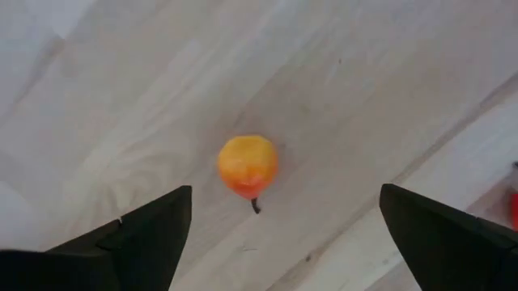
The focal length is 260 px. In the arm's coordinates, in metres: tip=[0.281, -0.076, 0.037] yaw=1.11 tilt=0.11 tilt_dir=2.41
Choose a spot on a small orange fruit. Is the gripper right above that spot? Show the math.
Small orange fruit: at (248, 165)
Spot straight below the gripper: (278, 171)
Gap right in the picture ≈ -0.016 m
Gap up in the picture ≈ 0.007 m
Picture right, in the arm's axes = (cos(yaw), sin(yaw)) = (cos(1.11), sin(1.11)) = (0.445, 0.896)
Picture up, in the arm's axes = (-sin(yaw), cos(yaw)) = (-0.896, 0.445)
Move = gap right × picture right + gap up × picture up = -0.016 × (0.445, 0.896) + 0.007 × (-0.896, 0.445) = (-0.013, -0.011) m
Goal = tip + move = (0.281, -0.076) + (-0.013, -0.011) = (0.268, -0.087) m
Length of the move = √((-0.013)² + (-0.011)²) = 0.017 m
Lined up (within 0.02 m)? 0.017 < 0.02, so yes
